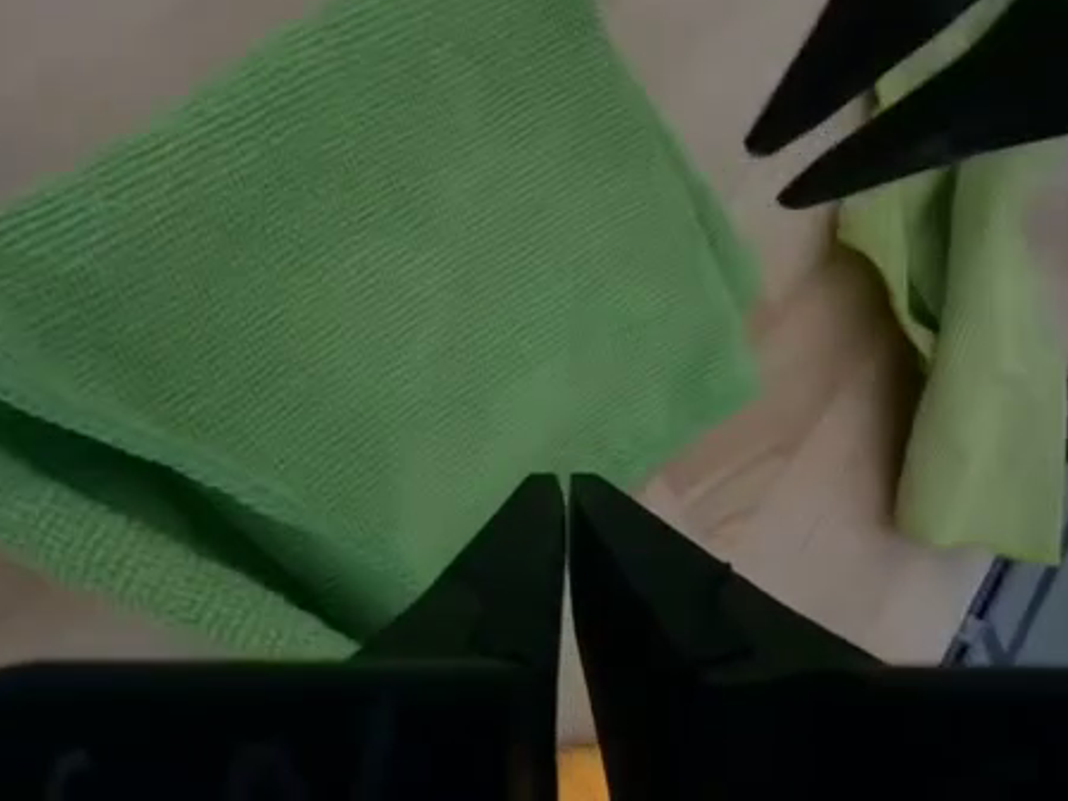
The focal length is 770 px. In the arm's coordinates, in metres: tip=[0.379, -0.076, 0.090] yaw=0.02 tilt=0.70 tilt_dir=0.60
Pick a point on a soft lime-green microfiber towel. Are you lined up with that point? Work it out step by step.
Soft lime-green microfiber towel: pixel (375, 296)
Where the gripper would land if lowered straight down: (345, 469)
Gap right in the image ≈ 0.009 m
Gap up in the image ≈ 0.040 m
Image right, in the arm's axes = (cos(yaw), sin(yaw)) = (cos(0.02), sin(0.02)) = (1.000, 0.020)
Image up, in the arm's axes = (-sin(yaw), cos(yaw)) = (-0.020, 1.000)
Move = gap right × image right + gap up × image up = 0.009 × (1.000, 0.020) + 0.040 × (-0.020, 1.000) = (0.008, 0.040) m
New position = tip + move = (0.379, -0.076) + (0.008, 0.040) = (0.387, -0.036) m
Distance to move = √(0.008² + 0.040²) = 0.041 m
Lined up (within 0.02 m)? 0.041 ≥ 0.02, so no
